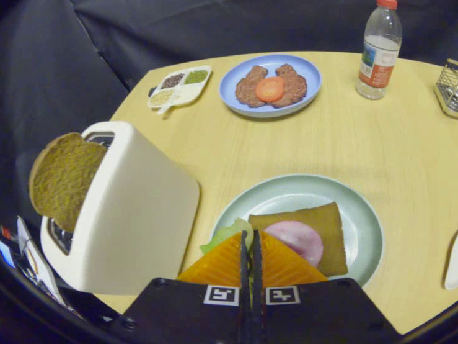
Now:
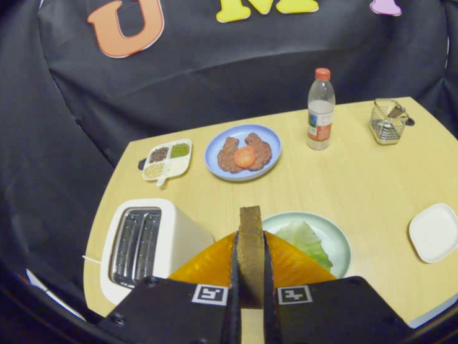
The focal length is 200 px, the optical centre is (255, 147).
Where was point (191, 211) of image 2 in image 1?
[187, 149]
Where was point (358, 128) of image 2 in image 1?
[421, 88]
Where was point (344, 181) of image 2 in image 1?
[396, 146]
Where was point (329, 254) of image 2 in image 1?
[349, 250]
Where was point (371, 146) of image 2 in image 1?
[435, 114]
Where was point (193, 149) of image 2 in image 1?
[211, 76]
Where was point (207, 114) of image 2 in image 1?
[241, 46]
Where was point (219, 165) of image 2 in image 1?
[236, 95]
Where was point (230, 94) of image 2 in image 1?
[269, 25]
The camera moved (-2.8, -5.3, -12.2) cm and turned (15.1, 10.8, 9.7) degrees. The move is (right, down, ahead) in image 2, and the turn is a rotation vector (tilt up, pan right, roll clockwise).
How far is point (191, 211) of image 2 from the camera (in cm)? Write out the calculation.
Match in image 1: (187, 149)
Lens distortion: too large to triangulate
Depth ~ 42.6 cm
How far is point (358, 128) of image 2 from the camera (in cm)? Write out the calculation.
Match in image 1: (421, 88)
Lens distortion: too large to triangulate
Depth ~ 55.4 cm
